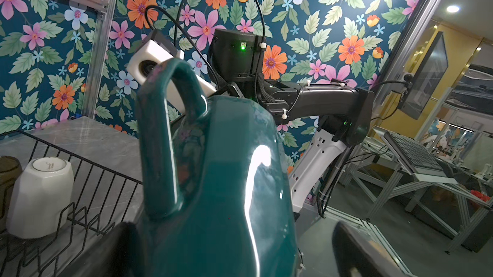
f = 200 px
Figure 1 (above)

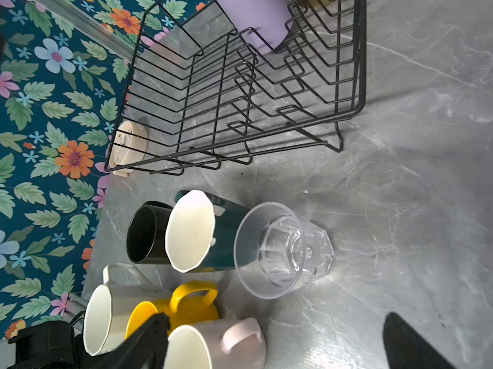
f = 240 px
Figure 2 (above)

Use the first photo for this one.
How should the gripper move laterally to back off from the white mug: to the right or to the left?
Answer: Right
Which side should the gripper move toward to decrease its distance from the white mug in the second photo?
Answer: Left
